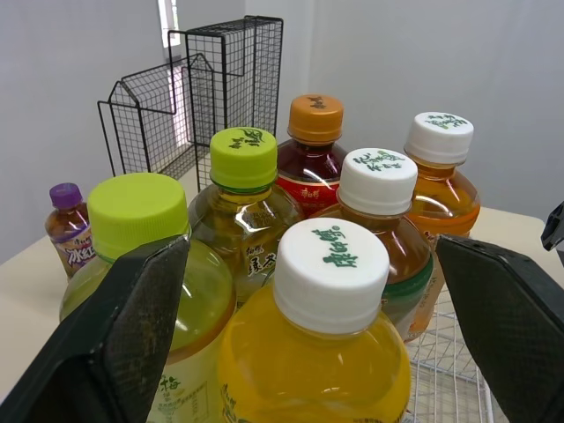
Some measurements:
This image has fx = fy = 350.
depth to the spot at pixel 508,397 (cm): 7
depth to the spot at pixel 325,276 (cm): 8
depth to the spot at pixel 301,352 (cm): 9
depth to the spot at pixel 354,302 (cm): 8
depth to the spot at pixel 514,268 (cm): 7
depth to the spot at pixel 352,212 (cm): 15
